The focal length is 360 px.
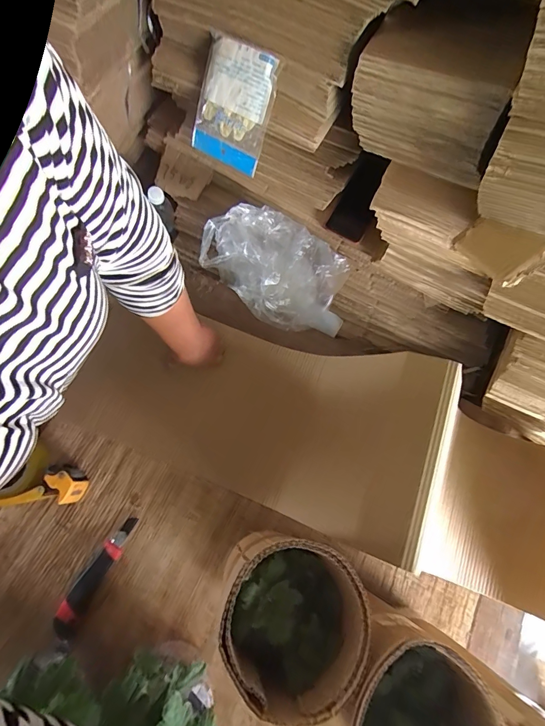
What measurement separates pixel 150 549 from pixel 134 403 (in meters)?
0.253

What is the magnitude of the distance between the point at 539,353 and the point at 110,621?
2.588 ft

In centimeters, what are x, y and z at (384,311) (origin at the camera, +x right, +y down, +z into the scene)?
(23.3, -10.7, 74.7)

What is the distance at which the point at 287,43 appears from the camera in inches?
21.13

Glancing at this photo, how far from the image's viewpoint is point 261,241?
2.241 feet

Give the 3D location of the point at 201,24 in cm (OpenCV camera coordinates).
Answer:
(-11.2, -53.4, 56.8)

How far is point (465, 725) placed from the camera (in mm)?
308

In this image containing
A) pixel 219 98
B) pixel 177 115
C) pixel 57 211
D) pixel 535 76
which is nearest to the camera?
pixel 57 211

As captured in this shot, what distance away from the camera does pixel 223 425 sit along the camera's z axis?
2.213 ft

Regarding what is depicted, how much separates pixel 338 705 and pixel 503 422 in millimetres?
608

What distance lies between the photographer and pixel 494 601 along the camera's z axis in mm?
615

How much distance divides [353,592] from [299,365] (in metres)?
0.413

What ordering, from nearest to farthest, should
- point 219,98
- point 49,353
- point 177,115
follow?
point 49,353
point 219,98
point 177,115

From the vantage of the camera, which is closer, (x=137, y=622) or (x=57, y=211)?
(x=57, y=211)

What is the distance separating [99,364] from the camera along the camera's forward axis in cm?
67.4

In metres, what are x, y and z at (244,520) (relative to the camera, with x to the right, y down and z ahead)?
(-0.049, 0.270, 0.618)

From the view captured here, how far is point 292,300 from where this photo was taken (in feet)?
2.276

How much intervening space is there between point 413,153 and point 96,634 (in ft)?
2.866

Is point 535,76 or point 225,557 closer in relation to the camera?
point 535,76

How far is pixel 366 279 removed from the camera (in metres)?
0.723

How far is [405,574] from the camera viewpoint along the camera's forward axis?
2.054 ft

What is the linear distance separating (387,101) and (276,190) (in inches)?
9.61
